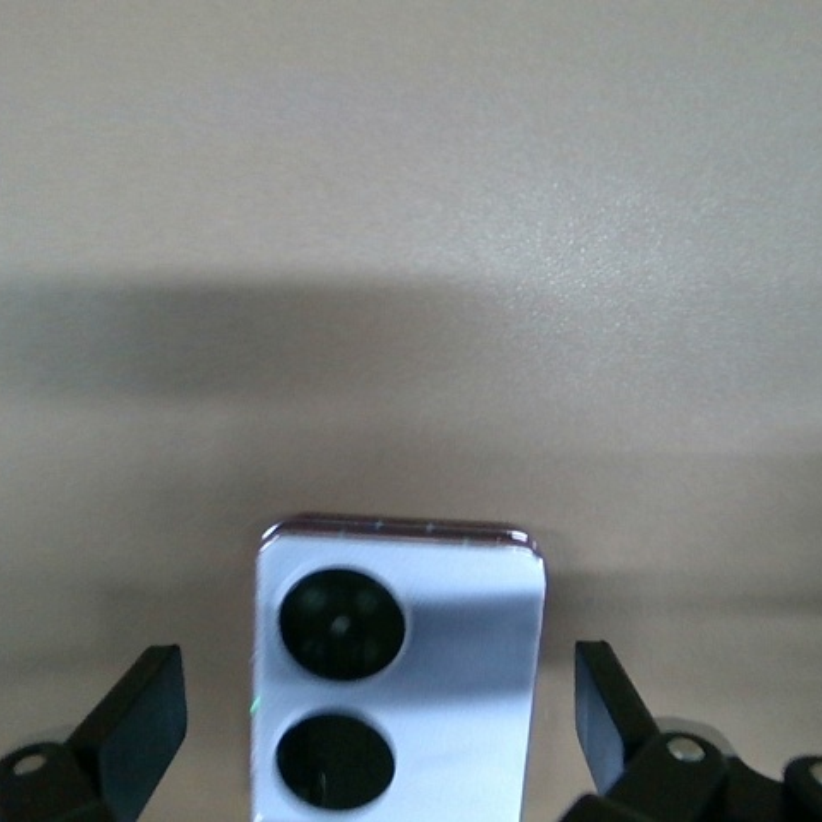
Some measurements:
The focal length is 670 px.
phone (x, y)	(398, 660)
